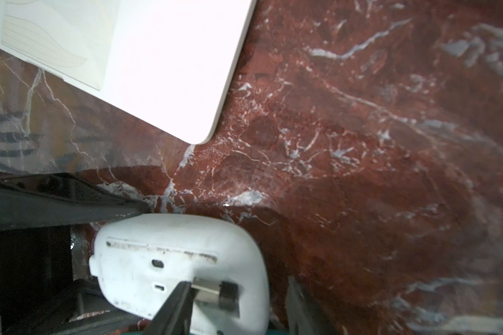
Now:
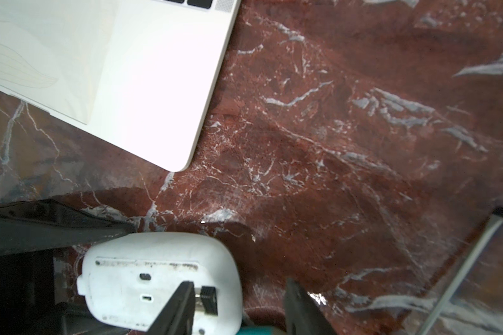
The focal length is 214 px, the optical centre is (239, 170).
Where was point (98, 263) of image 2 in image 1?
[108, 244]
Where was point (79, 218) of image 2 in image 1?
[93, 194]
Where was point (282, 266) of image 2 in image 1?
[323, 264]
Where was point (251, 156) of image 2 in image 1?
[288, 126]
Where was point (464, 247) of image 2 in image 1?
out of view
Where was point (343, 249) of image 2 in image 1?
[410, 250]
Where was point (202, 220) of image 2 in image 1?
[226, 203]
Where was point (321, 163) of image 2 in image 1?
[386, 135]
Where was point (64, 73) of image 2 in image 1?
[76, 32]
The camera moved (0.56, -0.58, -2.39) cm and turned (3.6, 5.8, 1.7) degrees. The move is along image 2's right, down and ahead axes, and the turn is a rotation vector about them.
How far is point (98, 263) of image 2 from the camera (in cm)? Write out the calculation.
In image 1: (108, 244)
Lens distortion: small, but non-square pixels can throw off triangulation
Depth ≈ 13.2 cm
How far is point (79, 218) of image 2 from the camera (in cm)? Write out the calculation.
In image 1: (93, 194)
Lens distortion: small
Without the rotation = (93, 194) rotated by (-3.6, -5.8, -1.7) degrees = (58, 215)
Parallax in x = 58 - 79 = -21 px
Pixels from centre = 58 - 239 = -181 px
Depth = (focal length × move right - pixels from centre × move ahead) / parallax = (214 × 0.56 - (-181) × (-2.39)) / (-21) = (119.84 - 432.59) / (-21) = -312.75 / (-21) = 14.9 cm
